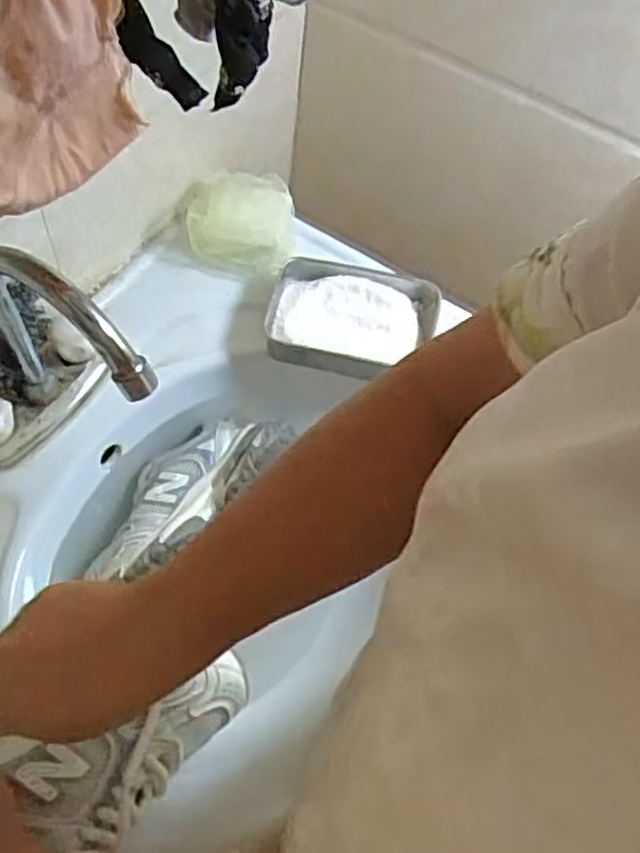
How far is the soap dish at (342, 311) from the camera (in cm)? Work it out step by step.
Opposite edges: (269, 302), (433, 337)
True size: about 15.5 cm
Apparent size = sqrt((433 - 269)^2 + (337 - 302)^2) = 168 px
Focal length: about 750 px
Depth = focal length * true size / apparent size = 750 * 15.5 / 168 = 69.2 cm
